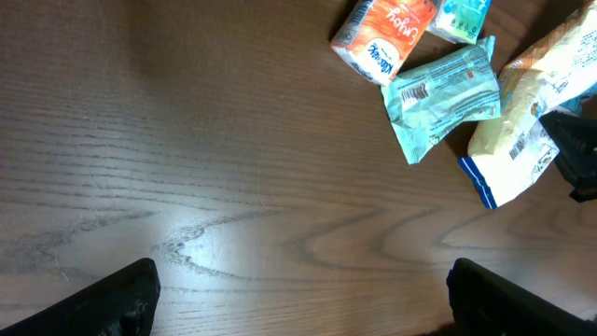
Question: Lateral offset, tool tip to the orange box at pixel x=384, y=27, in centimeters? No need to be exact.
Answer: 6 centimeters right

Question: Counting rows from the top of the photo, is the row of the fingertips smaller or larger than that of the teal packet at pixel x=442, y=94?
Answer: larger

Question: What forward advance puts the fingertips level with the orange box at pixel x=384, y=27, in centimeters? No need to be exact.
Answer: about 17 centimeters

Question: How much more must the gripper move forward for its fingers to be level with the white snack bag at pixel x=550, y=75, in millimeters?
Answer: about 249 millimeters

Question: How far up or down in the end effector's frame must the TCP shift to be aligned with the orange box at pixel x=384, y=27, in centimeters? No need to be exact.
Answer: 7 centimeters up

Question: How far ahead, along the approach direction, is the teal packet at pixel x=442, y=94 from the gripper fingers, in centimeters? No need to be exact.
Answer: about 19 centimeters

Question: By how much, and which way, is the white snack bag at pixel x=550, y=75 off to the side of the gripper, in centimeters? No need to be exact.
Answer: 26 centimeters right

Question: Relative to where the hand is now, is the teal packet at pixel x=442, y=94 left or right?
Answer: right

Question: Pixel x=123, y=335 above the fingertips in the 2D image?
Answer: no

